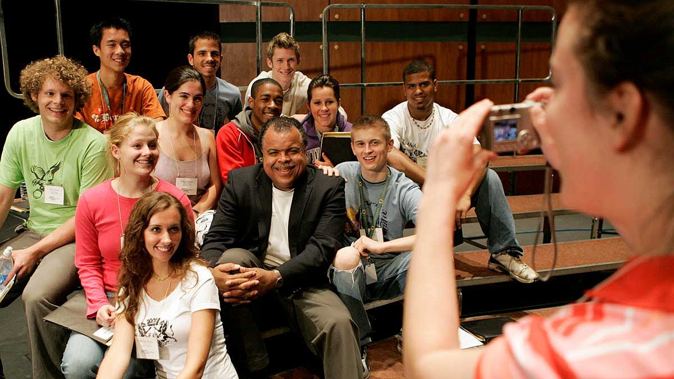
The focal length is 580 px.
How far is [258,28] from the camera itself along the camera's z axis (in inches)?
144

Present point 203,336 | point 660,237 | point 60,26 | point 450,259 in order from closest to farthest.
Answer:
1. point 660,237
2. point 450,259
3. point 203,336
4. point 60,26

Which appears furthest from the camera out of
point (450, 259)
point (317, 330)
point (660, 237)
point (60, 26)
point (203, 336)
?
point (60, 26)

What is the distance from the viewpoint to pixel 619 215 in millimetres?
432

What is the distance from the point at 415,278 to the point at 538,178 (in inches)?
209

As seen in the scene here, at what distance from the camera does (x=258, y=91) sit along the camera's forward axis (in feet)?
10.5

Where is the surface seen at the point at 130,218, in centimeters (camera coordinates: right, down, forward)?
(-76, 11, 216)

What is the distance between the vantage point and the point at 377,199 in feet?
9.39

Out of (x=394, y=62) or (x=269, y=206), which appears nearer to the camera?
(x=269, y=206)

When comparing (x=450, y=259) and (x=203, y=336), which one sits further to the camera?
(x=203, y=336)

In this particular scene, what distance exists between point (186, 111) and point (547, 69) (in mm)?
3677

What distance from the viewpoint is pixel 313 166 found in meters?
2.76

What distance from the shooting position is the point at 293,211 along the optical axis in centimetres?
260

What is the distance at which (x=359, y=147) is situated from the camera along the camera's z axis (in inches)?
112

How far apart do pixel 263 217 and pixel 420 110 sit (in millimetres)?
1418

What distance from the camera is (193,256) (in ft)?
7.28

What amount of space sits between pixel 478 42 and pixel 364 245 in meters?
3.25

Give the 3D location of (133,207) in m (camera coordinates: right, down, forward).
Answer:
(-0.77, 0.07, 2.21)

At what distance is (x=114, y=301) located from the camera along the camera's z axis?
230cm

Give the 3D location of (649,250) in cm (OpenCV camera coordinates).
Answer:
(23, 4, 42)

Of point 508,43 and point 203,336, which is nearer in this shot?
point 203,336

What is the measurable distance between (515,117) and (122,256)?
190cm

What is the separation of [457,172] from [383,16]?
4663mm
